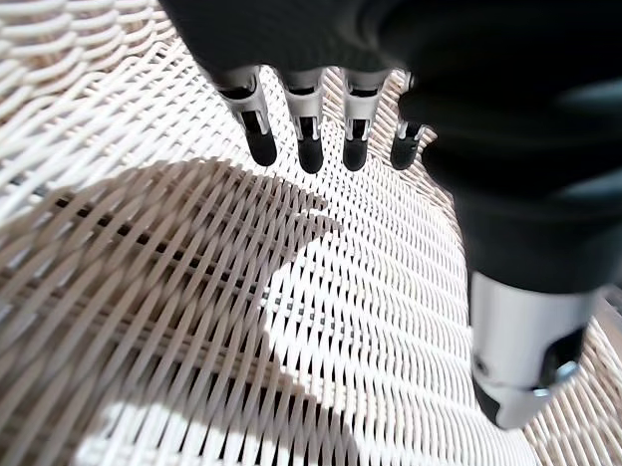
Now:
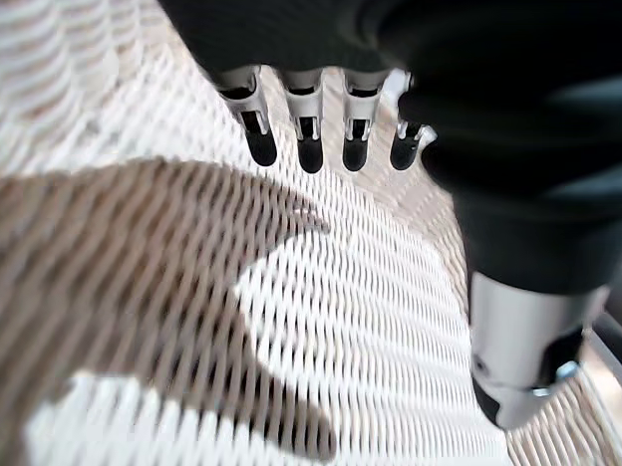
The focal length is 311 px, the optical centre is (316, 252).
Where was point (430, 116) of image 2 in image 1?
on the gripper
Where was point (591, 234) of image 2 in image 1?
on the gripper
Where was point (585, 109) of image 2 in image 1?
on the gripper
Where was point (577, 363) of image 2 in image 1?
on the gripper
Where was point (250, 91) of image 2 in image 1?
on the gripper
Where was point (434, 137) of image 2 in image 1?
on the gripper
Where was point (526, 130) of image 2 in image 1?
on the gripper
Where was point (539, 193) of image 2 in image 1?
on the gripper
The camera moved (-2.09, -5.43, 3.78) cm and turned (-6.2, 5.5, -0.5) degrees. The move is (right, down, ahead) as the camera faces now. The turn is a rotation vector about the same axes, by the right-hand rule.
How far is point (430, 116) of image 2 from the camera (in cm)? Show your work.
Same point in image 1: it moves with the camera, so can't triangulate
Depth by eye ≈ 5.5 cm
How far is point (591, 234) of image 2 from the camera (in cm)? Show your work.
Same point in image 1: it moves with the camera, so can't triangulate
Depth by eye ≈ 4.9 cm
